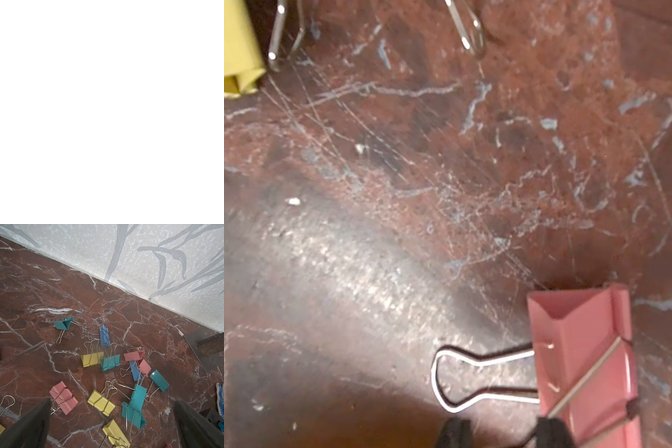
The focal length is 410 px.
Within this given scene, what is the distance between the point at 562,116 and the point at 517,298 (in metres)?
0.051

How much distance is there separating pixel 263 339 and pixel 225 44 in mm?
85

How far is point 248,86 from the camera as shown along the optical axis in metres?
0.118

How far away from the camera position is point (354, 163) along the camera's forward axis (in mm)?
123

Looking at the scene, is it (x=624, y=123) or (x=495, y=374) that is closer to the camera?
(x=624, y=123)

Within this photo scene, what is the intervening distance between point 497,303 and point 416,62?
68mm

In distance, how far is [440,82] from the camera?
113 millimetres

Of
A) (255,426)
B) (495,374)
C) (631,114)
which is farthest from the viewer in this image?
(255,426)

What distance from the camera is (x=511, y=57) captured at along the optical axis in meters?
0.107

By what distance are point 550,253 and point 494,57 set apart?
53 millimetres

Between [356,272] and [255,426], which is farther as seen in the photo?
[255,426]

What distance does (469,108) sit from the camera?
11.3cm

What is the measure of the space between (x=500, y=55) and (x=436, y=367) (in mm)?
89

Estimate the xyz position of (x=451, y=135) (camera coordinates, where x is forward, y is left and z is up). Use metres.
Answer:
(0.116, -0.001, 0.023)

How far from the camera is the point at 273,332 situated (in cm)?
14.2

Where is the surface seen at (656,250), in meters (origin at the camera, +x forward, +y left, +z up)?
(0.111, -0.059, -0.007)

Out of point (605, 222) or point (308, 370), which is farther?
point (308, 370)

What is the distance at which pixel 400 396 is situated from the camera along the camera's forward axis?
13.9cm

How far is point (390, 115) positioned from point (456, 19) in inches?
1.19

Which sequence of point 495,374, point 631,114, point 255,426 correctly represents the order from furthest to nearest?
1. point 255,426
2. point 495,374
3. point 631,114

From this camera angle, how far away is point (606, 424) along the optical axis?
0.350 ft

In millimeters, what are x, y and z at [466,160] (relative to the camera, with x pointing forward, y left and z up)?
(116, -6, 17)

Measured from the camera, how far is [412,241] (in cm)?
12.5
